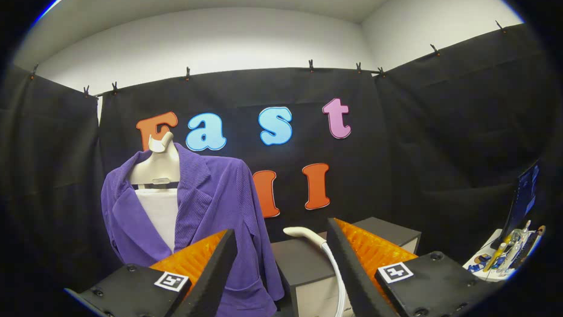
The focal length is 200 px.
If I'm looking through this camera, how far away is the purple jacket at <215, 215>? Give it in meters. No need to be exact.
0.5 m

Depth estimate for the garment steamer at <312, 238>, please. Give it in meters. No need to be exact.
0.8 m

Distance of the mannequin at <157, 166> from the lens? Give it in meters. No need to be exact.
0.5 m

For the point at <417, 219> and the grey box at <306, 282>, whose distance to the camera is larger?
the point at <417, 219>

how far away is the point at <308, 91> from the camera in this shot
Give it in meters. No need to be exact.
1.4 m

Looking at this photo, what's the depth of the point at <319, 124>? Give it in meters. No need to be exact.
1.4 m

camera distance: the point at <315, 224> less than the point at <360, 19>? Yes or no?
yes

